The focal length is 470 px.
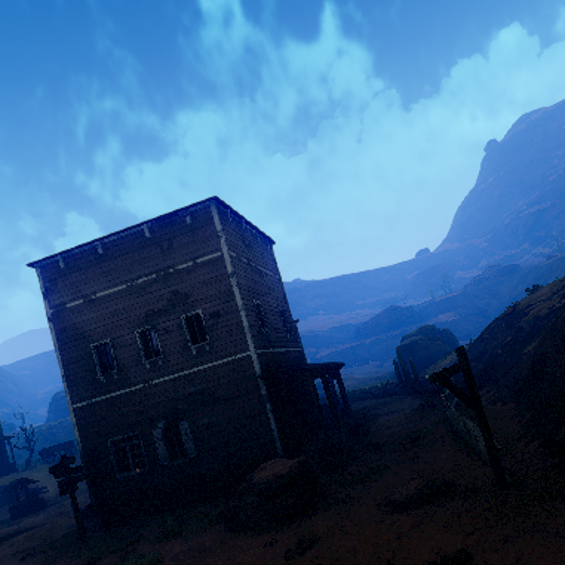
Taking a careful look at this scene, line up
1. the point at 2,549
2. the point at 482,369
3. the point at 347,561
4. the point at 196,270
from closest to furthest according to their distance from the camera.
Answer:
the point at 347,561, the point at 196,270, the point at 2,549, the point at 482,369

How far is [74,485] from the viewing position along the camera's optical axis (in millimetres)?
18013

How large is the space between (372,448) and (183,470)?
7.40 m

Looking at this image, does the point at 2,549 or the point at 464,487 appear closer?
the point at 464,487

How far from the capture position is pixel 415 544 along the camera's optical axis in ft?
26.1

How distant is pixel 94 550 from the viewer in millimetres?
14837

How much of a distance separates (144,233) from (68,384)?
682 centimetres

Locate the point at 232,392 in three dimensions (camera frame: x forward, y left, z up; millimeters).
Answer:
(17886, 1868, -4208)

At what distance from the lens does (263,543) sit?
36.2ft

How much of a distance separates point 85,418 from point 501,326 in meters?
23.7

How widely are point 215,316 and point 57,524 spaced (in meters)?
14.6

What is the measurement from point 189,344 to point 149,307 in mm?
2252

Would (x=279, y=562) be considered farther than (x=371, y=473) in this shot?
No

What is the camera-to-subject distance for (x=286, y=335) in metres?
23.4

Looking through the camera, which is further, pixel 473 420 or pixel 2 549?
pixel 2 549

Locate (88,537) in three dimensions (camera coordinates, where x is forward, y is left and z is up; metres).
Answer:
(17.78, 7.25, -9.63)

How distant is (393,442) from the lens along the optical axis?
1800cm

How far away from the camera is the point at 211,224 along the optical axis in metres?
19.0

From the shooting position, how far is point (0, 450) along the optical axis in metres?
49.4

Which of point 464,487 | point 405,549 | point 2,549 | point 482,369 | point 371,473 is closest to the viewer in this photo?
point 405,549

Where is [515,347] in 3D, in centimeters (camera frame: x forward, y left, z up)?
(2538, -1309, -370)

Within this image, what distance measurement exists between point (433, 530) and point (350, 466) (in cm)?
827

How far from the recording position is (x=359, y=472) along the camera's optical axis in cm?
1503
